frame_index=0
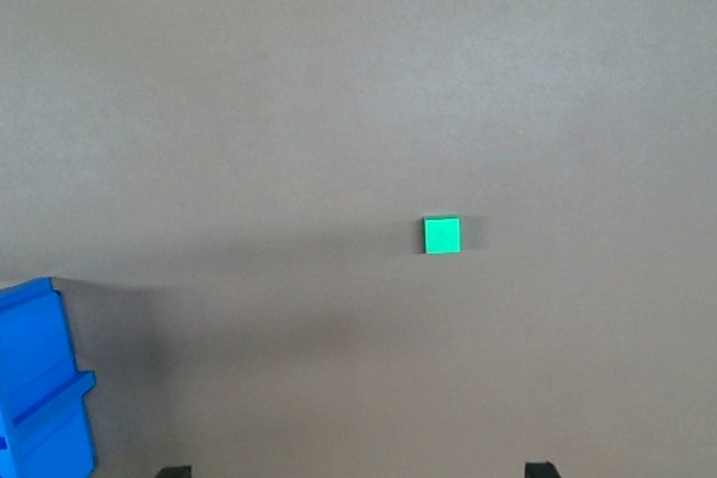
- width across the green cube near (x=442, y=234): 3.9 centimetres
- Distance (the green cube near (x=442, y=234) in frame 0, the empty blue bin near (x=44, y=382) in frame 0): 44.6 centimetres
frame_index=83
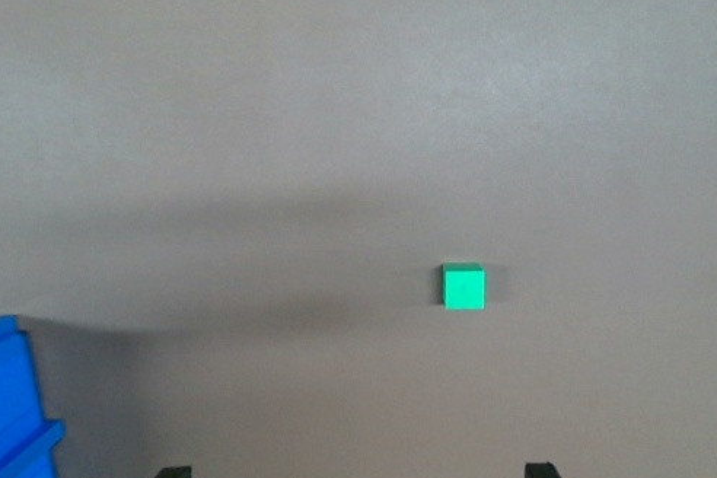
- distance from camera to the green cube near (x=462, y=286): 51.3 centimetres
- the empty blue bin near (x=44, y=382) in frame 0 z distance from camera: 58.9 centimetres
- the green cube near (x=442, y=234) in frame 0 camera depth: 58.7 centimetres
